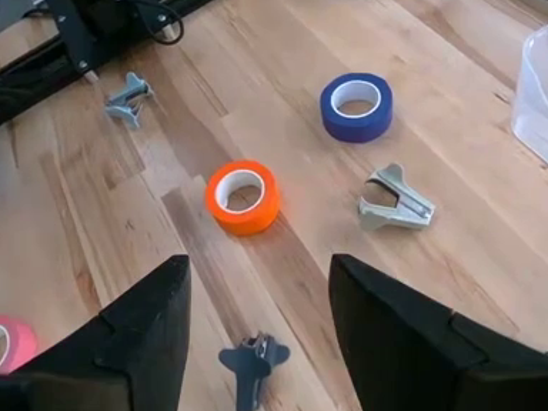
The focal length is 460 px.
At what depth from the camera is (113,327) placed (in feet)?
0.223

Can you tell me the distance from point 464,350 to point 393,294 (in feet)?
0.065

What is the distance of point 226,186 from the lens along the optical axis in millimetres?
406

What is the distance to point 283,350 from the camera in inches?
13.67

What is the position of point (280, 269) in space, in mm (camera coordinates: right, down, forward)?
(4, 52, 380)

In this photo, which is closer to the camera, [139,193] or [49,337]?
[49,337]

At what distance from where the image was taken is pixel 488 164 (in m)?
0.391

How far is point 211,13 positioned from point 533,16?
33.6cm

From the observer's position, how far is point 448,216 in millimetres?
376

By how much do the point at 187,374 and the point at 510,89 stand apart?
1.188 ft

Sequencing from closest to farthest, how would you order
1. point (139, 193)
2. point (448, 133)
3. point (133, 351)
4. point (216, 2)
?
point (133, 351), point (448, 133), point (139, 193), point (216, 2)

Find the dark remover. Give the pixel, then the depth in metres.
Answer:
(249,363), 0.310 metres

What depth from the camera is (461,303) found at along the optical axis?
0.344 m

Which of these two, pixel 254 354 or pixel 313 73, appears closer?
pixel 254 354

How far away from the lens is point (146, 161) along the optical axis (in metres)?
0.460

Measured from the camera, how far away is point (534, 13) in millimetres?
454

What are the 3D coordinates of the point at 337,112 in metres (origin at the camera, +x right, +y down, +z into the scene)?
(0.054, -0.082, 0.413)

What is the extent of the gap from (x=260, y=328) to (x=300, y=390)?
0.173ft
